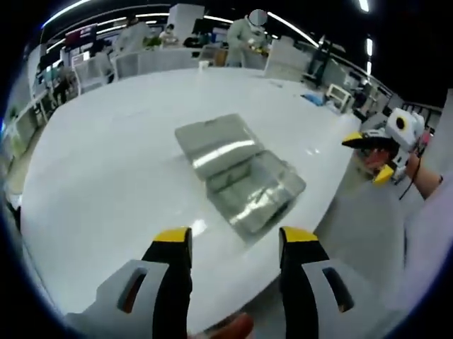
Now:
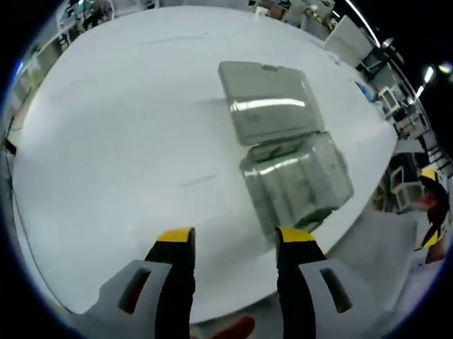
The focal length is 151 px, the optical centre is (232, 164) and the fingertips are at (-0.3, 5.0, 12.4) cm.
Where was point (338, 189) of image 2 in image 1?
[291, 188]
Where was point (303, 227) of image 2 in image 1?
[268, 224]
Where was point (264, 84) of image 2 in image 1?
[208, 134]
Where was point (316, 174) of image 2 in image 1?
[269, 183]
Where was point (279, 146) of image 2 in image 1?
[230, 172]
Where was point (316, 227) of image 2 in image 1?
[275, 220]
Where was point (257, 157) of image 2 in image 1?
[216, 186]
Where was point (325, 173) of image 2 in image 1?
[276, 180]
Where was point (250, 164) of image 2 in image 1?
[214, 194]
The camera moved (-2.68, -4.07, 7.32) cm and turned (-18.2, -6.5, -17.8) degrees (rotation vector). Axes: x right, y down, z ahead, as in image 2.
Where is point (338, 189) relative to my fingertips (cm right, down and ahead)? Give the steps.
In image 1: (291, 188)
Lens distortion: too large to triangulate
Estimated depth ≈ 18.1 cm
Right of the camera ≈ 15.7 cm
Down from the camera ≈ 3.8 cm
From the fingertips = (right, down, depth) - fingertips = (15.7, 3.8, 18.1) - (-0.3, 5.0, 12.4) = (16.0, -1.2, 5.7) cm
Between the fingers? no
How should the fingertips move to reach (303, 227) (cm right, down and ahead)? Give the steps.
In image 1: (268, 224)
Lens distortion: too large to triangulate
Estimated depth ≈ 16.7 cm
Right of the camera ≈ 9.1 cm
Down from the camera ≈ 8.2 cm
From the fingertips = (right, down, depth) - fingertips = (9.1, 8.2, 16.7) - (-0.3, 5.0, 12.4) = (9.4, 3.2, 4.3) cm
Between the fingers? no
